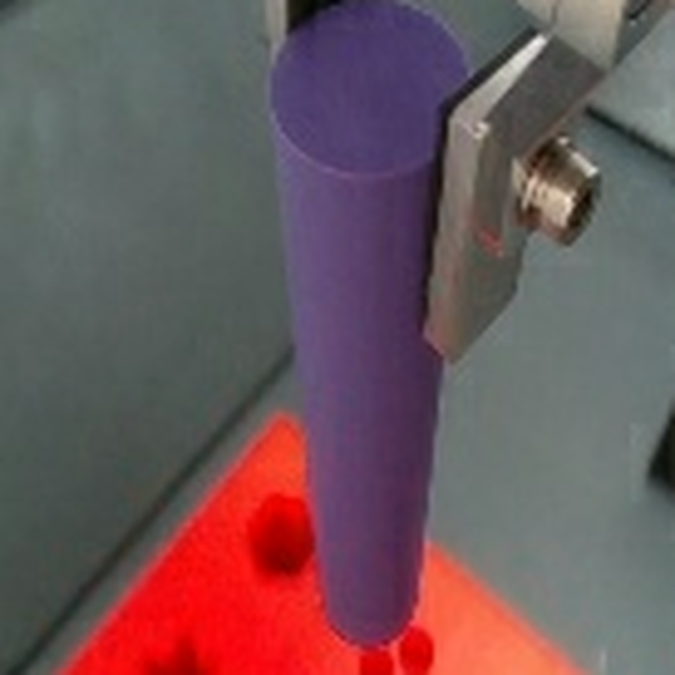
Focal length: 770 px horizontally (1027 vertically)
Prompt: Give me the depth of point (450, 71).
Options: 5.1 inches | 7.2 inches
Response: 5.1 inches

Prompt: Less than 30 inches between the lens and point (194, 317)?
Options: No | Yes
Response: Yes

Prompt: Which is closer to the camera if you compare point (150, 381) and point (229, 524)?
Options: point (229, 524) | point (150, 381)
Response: point (229, 524)

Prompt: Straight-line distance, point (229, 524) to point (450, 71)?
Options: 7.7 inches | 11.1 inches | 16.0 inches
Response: 11.1 inches

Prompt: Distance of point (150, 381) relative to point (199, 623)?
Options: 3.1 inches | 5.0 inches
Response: 5.0 inches

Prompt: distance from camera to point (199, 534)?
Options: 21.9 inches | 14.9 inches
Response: 14.9 inches

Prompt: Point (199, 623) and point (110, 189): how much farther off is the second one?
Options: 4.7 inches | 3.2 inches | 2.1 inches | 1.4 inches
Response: 3.2 inches

